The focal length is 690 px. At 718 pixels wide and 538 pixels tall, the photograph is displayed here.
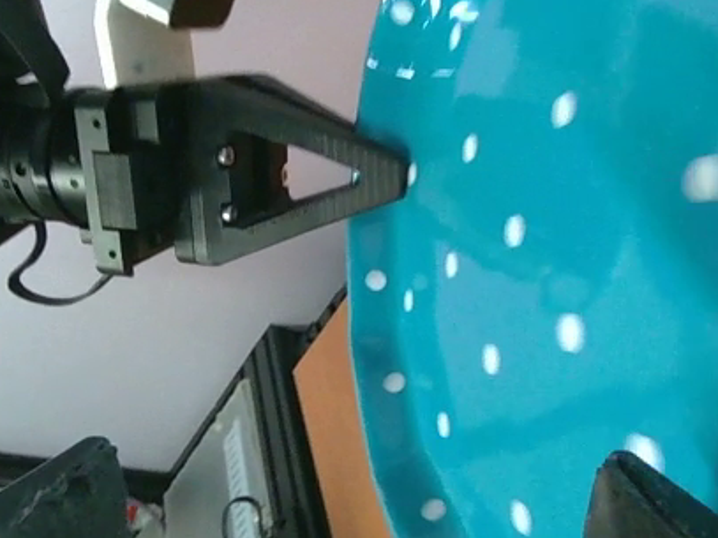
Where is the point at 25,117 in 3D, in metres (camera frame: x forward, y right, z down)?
(0.272, -0.134, -0.061)

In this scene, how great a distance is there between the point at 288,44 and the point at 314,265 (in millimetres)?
240

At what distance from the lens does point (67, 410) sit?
774mm

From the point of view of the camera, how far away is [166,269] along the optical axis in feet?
2.218

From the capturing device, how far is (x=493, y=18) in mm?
200

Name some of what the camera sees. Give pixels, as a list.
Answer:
- plate (620, 221)

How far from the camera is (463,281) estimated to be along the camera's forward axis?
0.216 meters

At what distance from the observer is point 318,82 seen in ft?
1.911

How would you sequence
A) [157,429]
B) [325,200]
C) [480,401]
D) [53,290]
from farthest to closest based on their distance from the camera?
[157,429]
[53,290]
[325,200]
[480,401]

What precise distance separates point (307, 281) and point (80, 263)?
0.735ft

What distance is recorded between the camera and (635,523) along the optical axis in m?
0.077

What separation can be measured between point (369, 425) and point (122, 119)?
0.133 meters

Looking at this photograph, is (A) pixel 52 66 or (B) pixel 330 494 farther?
(B) pixel 330 494

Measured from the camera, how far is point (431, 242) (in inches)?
9.07

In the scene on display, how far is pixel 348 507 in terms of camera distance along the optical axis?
548 millimetres

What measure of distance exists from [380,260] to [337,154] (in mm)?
40

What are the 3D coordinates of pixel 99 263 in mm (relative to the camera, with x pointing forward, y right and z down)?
(247, -93, -2)

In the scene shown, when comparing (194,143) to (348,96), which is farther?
(348,96)
